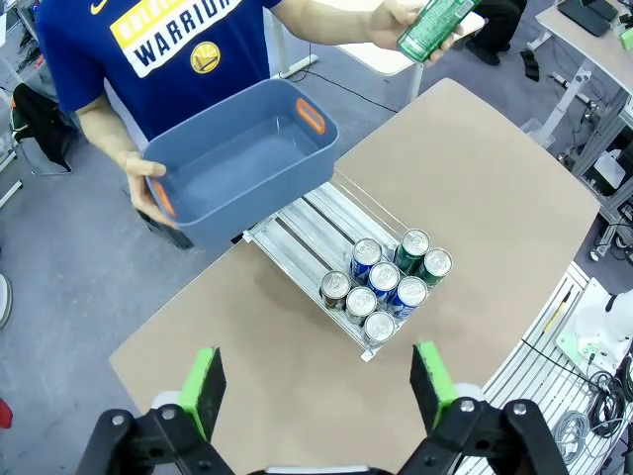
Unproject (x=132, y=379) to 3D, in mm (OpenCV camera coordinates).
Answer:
(-415, 310, 676)

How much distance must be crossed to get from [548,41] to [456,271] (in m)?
3.027

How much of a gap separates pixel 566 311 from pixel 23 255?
9.240 ft

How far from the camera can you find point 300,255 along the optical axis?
2.497ft

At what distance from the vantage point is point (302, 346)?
69.4 cm

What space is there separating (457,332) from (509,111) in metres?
1.975

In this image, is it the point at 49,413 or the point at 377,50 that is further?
the point at 49,413

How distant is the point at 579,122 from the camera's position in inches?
78.80

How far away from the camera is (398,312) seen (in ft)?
2.059

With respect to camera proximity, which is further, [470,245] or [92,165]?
[92,165]

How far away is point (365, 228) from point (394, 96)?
1.654 meters

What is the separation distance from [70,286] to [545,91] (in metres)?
3.412

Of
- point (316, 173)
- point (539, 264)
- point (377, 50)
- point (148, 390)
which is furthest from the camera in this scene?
point (377, 50)

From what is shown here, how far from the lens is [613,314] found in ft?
2.083

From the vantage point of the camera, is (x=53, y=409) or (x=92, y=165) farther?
(x=92, y=165)

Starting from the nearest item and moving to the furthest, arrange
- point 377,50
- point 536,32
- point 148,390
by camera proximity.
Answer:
point 148,390
point 377,50
point 536,32

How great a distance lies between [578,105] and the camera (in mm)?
2067

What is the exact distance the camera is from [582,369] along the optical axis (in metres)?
0.720

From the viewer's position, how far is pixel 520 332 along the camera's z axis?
0.672 m

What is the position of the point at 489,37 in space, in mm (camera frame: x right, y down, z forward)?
(1221, -1451, 2055)

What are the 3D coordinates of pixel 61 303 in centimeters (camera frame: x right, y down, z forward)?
(-147.2, 36.3, 165.0)

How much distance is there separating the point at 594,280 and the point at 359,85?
72.52 inches

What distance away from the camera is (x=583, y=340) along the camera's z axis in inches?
29.02
